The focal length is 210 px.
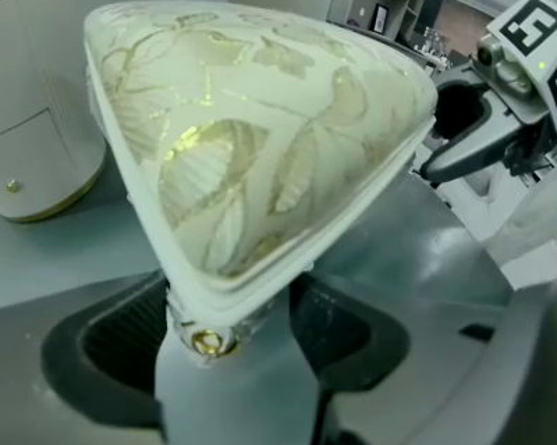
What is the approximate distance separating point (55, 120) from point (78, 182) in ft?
0.547

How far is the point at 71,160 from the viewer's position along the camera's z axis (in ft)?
1.066

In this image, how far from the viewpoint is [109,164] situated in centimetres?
46.1

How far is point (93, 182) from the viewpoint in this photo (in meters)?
0.413

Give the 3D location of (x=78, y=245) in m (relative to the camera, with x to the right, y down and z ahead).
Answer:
(-0.414, 0.075, 0.335)

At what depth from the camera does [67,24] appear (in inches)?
10.28

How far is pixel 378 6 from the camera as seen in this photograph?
0.906 metres

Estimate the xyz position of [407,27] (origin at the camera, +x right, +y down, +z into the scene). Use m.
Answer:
(1.120, -1.431, 1.122)

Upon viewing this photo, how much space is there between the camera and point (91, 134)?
0.375 m

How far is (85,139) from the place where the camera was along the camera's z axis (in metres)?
0.356

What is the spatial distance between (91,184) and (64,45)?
1.788ft

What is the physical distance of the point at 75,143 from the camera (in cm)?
32.5

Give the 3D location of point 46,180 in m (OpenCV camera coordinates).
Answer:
(-0.496, -0.061, 0.284)

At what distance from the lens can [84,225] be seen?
1.172 ft
